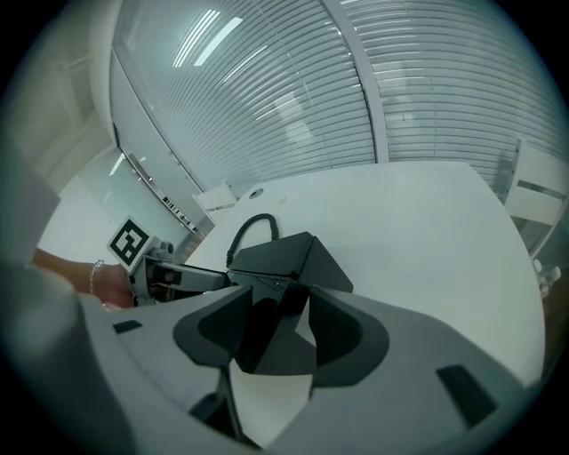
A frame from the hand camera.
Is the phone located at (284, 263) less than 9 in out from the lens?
Yes.
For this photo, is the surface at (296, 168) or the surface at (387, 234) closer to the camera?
surface at (387, 234)
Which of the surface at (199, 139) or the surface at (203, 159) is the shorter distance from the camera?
surface at (199, 139)
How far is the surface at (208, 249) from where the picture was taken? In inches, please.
14.7
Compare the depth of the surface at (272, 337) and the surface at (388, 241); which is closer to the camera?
surface at (272, 337)
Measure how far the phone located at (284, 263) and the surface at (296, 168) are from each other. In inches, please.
17.9
